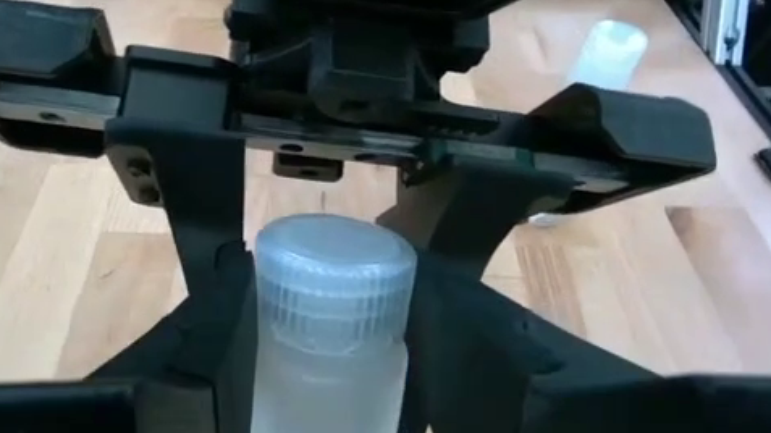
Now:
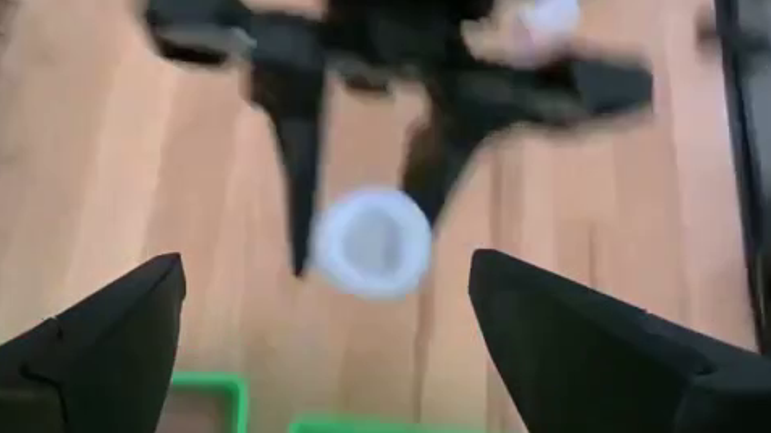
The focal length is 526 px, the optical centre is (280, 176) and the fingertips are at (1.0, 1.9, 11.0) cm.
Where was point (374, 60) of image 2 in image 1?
[314, 120]
